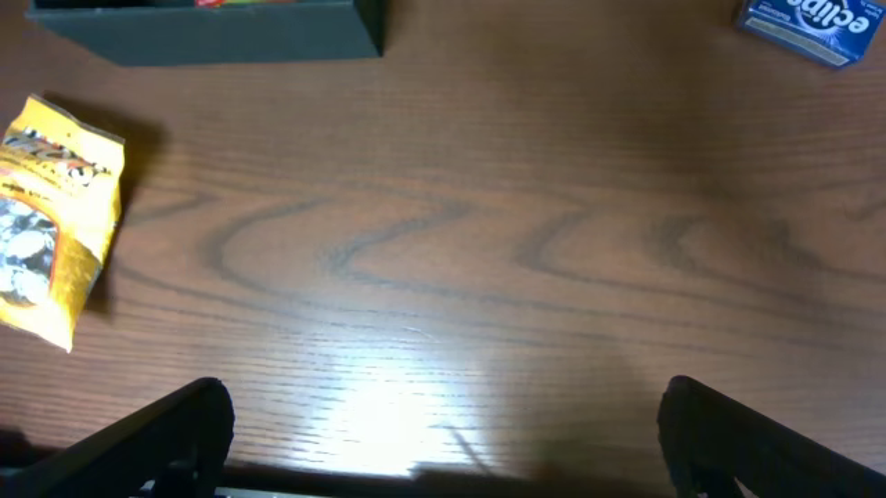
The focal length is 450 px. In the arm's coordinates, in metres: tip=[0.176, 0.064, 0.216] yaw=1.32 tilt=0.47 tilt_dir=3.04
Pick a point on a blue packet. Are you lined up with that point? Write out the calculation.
Blue packet: at (825, 28)
Where the gripper would land: (464, 308)
Gap right in the picture: about 0.230 m
Gap up in the picture: about 0.183 m
Picture right, in the arm's axes = (cos(yaw), sin(yaw)) = (cos(1.32), sin(1.32)) = (0.248, 0.969)
Picture up, in the arm's axes = (-sin(yaw), cos(yaw)) = (-0.969, 0.248)
Move = gap right * picture right + gap up * picture up = 0.230 * (0.248, 0.969) + 0.183 * (-0.969, 0.248) = (-0.120, 0.268) m
Goal = tip + move = (0.176, 0.064) + (-0.120, 0.268) = (0.056, 0.332) m
Length of the move = sqrt((-0.120)^2 + 0.268^2) = 0.294 m
Lined up (within 0.02 m)? 0.294 >= 0.02, so no
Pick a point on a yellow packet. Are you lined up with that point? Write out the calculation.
Yellow packet: at (60, 157)
Where the gripper would land: (464, 308)
Gap right in the picture: about -0.281 m
Gap up in the picture: about 0.105 m
Picture right, in the arm's axes = (cos(yaw), sin(yaw)) = (cos(1.32), sin(1.32)) = (0.248, 0.969)
Picture up, in the arm's axes = (-sin(yaw), cos(yaw)) = (-0.969, 0.248)
Move = gap right * picture right + gap up * picture up = -0.281 * (0.248, 0.969) + 0.105 * (-0.969, 0.248) = (-0.171, -0.246) m
Goal = tip + move = (0.176, 0.064) + (-0.171, -0.246) = (0.005, -0.182) m
Length of the move = sqrt((-0.171)^2 + (-0.246)^2) = 0.300 m
Lined up (within 0.02 m)? 0.300 >= 0.02, so no
